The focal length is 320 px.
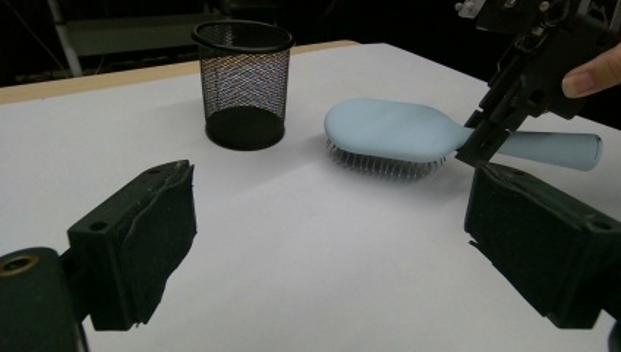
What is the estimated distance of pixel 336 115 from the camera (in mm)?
302

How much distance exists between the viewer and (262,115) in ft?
0.967

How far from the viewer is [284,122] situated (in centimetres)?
36.3

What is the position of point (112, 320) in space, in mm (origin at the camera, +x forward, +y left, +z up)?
(66, 42, -30)

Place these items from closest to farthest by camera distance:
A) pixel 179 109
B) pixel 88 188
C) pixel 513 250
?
pixel 513 250 < pixel 88 188 < pixel 179 109

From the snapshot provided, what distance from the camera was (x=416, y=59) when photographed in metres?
0.609

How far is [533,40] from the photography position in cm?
22.7

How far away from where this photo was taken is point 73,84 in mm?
419

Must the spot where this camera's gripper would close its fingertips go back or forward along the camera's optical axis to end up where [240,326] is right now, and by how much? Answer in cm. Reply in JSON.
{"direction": "forward", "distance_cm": 6.6}

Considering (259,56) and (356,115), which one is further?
(356,115)

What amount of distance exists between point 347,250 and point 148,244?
0.175m

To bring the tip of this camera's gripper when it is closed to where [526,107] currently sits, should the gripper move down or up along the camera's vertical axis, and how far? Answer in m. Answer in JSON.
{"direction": "up", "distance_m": 0.052}

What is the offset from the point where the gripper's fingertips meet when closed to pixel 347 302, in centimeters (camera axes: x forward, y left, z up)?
(8.6, -1.3, -7.7)

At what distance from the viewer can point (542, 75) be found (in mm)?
220

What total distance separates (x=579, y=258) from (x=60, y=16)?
5.615 ft

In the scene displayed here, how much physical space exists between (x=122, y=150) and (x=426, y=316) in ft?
0.929

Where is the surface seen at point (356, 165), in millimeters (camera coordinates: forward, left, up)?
(315, -46, 11)

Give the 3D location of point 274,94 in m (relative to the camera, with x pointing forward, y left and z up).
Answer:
(0.289, 0.032, 0.074)

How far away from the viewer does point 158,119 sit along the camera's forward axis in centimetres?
33.8

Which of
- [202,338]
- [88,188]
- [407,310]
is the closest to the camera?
[202,338]

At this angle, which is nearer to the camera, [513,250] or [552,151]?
[513,250]

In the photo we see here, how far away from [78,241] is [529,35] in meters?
0.288

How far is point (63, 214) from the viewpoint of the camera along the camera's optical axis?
223 millimetres

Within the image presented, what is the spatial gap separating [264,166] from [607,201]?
1.125ft

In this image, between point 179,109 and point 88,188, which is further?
point 179,109

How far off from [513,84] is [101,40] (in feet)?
5.450

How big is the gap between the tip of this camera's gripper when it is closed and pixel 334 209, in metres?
0.152
